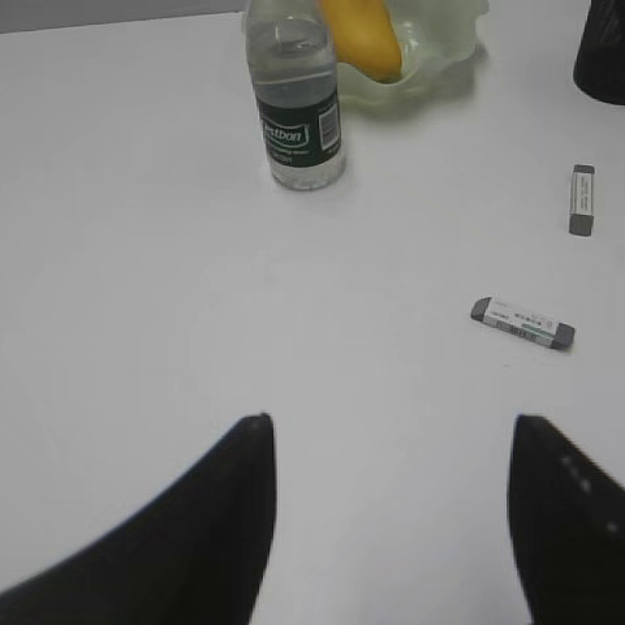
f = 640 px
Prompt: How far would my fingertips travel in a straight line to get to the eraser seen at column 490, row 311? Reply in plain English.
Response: That's about 11.7 in.

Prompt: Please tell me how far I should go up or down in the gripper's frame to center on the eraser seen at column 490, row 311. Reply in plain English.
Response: You'd move 3.3 in down.

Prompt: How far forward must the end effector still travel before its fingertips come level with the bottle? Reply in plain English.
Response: The bottle is 13.4 in ahead.

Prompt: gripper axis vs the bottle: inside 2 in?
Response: nope

